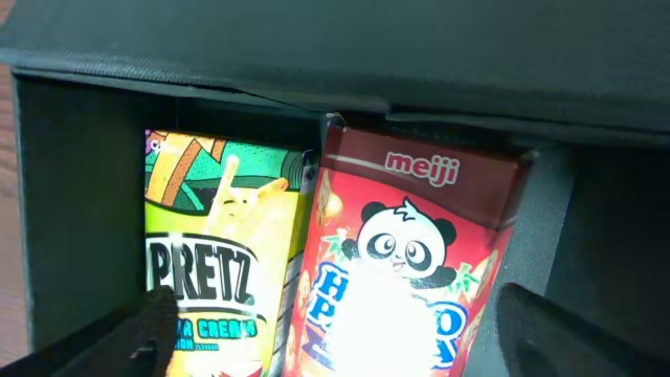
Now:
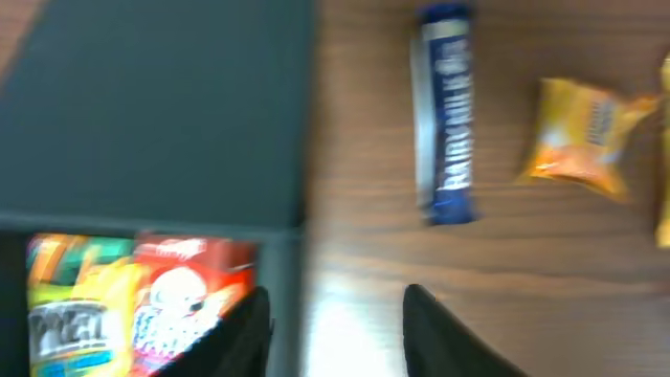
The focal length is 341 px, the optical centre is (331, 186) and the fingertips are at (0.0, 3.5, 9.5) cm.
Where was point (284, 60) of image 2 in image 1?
out of view
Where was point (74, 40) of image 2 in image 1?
out of view
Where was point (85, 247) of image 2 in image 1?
[221, 158]
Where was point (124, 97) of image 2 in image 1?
out of view
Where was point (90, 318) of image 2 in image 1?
[228, 267]
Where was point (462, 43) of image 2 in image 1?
out of view
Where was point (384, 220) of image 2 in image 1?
out of view
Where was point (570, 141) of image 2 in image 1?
out of view
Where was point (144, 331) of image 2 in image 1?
[332, 301]
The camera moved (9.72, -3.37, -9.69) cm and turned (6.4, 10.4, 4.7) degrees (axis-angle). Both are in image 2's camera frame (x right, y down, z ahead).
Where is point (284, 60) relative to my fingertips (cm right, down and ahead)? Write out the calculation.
In image 1: out of view, so can't triangulate
Estimated depth ≈ 21.9 cm
Right of the camera = (x − centre x) × depth / focal length = (284 − 331) × 21.9 / 341 = -3.0 cm
Down from the camera = (y − centre y) × depth / focal length = (60 − 186) × 21.9 / 341 = -8.1 cm
From the fingertips = (right, down, depth) − fingertips = (-3.0, -8.1, 21.9) − (0.0, 3.5, 9.5) = (-3.0, -11.6, 12.4) cm
Between the fingers? no
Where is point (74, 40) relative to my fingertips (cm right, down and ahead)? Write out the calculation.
In image 1: out of view, so can't triangulate
Estimated depth ≈ 23.4 cm
Right of the camera ≈ -17.9 cm
Down from the camera ≈ -10.2 cm
From the fingertips = (right, down, depth) − fingertips = (-17.9, -10.2, 23.4) − (0.0, 3.5, 9.5) = (-17.9, -13.7, 13.9) cm
Between the fingers? no
